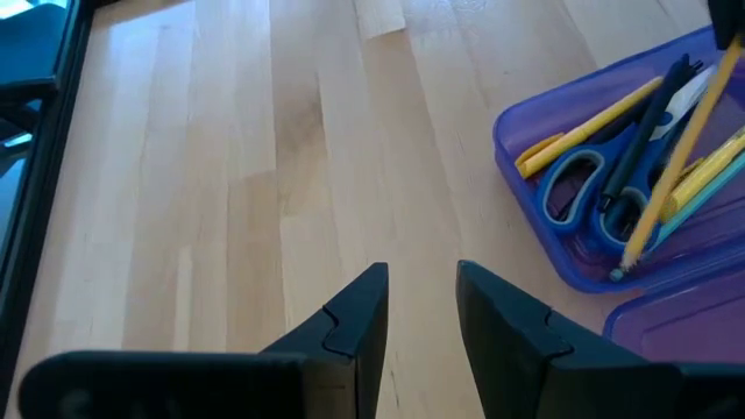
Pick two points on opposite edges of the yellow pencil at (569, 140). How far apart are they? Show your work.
Physical span ≈ 12.4 cm
Opposite edges: (519, 172), (659, 85)
Span in the image = √((659 − 519)² + (172 − 85)²) = 165 px
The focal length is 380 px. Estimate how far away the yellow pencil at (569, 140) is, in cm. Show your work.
Distance from the camera = focal length × physical span ÷ span in the image = 380 × 12.4 ÷ 165 = 28.6 cm
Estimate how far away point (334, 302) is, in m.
0.078
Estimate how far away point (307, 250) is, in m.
0.304
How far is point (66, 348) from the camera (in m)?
0.316
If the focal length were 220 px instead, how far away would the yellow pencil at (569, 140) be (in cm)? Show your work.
Distance from the camera = focal length × physical span ÷ span in the image = 220 × 12.4 ÷ 165 = 16.5 cm
